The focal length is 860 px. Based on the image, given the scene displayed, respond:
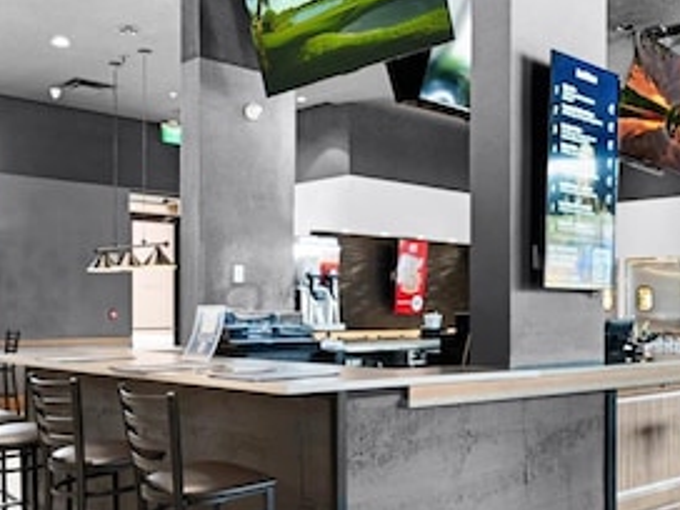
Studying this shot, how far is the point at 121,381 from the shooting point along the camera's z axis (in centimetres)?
438

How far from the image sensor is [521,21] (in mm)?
4278

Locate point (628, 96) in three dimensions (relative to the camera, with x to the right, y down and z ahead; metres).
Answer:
(2.35, -1.28, 7.06)

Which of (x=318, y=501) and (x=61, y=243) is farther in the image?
(x=61, y=243)

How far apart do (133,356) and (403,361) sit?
196cm

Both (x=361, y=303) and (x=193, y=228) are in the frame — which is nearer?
(x=193, y=228)

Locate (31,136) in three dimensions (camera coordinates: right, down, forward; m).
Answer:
(-4.30, -1.63, 12.03)

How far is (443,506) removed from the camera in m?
3.66

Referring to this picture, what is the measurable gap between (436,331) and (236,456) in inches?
186

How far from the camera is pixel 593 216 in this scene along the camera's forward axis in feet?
14.8

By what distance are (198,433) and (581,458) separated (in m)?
1.99

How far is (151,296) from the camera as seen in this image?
50.9 feet

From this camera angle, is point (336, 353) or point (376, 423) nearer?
point (376, 423)

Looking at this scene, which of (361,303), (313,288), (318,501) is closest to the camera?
(318,501)

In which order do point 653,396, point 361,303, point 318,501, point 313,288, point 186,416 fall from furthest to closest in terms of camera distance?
point 361,303, point 313,288, point 653,396, point 186,416, point 318,501

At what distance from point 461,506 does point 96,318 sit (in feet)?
31.6

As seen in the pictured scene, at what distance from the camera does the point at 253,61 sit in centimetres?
638

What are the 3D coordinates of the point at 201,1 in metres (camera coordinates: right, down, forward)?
(-0.98, -1.79, 6.18)

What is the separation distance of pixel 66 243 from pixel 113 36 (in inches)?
160

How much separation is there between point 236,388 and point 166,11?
19.0ft

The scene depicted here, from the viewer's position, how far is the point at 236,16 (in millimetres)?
6293

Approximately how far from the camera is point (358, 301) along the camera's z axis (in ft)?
37.8

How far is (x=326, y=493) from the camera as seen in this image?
10.8 ft
